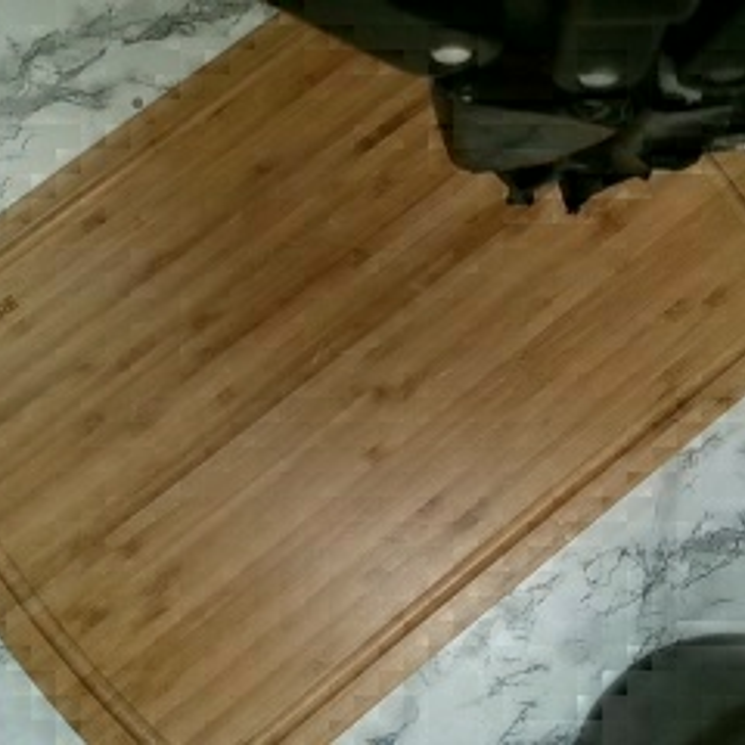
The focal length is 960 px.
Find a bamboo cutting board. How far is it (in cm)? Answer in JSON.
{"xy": [330, 405], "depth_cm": 45.4}
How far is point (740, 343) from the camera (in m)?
0.464
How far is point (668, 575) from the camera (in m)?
0.454
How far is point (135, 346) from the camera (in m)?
0.461
